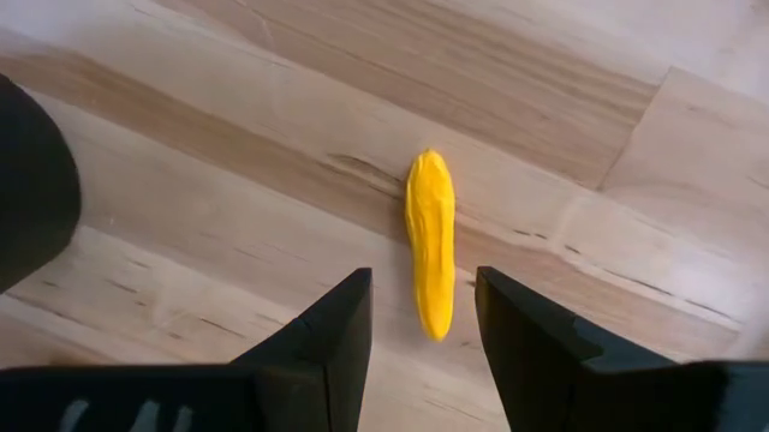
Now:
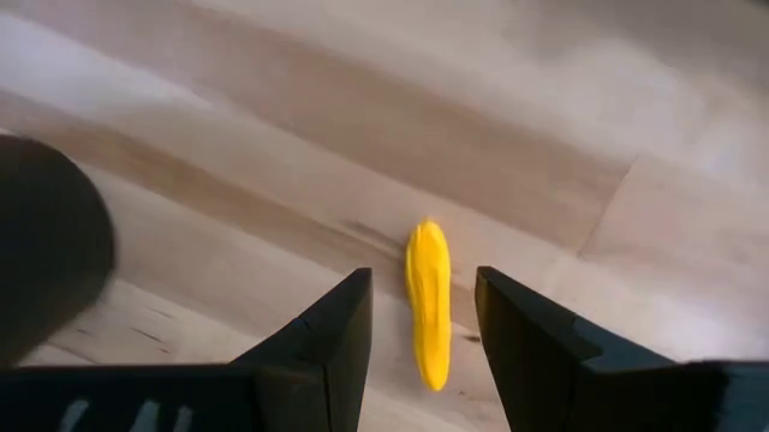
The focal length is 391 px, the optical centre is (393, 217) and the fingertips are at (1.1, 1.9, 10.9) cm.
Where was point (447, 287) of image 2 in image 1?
[451, 226]
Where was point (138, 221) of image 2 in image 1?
[105, 158]
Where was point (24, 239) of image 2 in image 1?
out of view
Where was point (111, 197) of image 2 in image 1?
[72, 132]
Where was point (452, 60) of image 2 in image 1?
out of view
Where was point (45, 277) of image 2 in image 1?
out of view
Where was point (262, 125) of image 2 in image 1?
[239, 42]
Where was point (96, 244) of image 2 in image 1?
[61, 188]
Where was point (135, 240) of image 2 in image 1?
[102, 180]
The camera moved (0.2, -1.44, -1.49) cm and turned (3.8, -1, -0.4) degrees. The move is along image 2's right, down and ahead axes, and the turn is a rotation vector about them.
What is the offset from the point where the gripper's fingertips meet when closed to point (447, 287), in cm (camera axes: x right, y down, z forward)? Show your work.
In image 1: (451, 226)
Lens distortion: small
With the camera's turn undone = (451, 226) rotated by (-3.8, 1, 0.4) degrees = (458, 253)
Disparity in y = 253 - 287 = -34 px
Pixels from centre = 253 - 217 = 36 px
Depth = (focal length * move down - pixels from centre * move ahead) / disparity = (391 * (-1.44) - 36 * (-1.49)) / (-34) = (-563.04 - (-53.64)) / (-34) = -509.4 / (-34) = 15.0 cm
Right of the camera = (x - centre x) * depth / focal length = (447 - 393) * 15.0 / 391 = 2.1 cm
Down from the camera = (y - centre y) * depth / focal length = (287 - 217) * 15.0 / 391 = 2.7 cm
Offset = (right, down, depth) - fingertips = (2.1, 2.7, 15.0) - (1.1, 1.9, 10.9) = (1.0, 0.8, 4.1) cm
Between the fingers? no
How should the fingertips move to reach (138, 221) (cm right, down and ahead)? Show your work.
In image 1: (105, 158)
Lens distortion: small
With the camera's turn undone = (105, 158) rotated by (-3.8, 1, 0.4) degrees = (118, 183)
Disparity in y = 183 - 221 = -38 px
Pixels from centre = 183 - 217 = -34 px
Depth = (focal length * move down - pixels from centre * move ahead) / disparity = (391 * (-1.44) - (-34) * (-1.49)) / (-38) = (-563.04 - 50.66) / (-38) = -613.7 / (-38) = 16.2 cm
Right of the camera = (x - centre x) * depth / focal length = (138 - 393) * 16.2 / 391 = -10.6 cm
Down from the camera = (y - centre y) * depth / focal length = (221 - 217) * 16.2 / 391 = 0.2 cm
Offset = (right, down, depth) - fingertips = (-10.6, 0.2, 16.2) - (1.1, 1.9, 10.9) = (-11.7, -1.7, 5.3) cm
Between the fingers? no
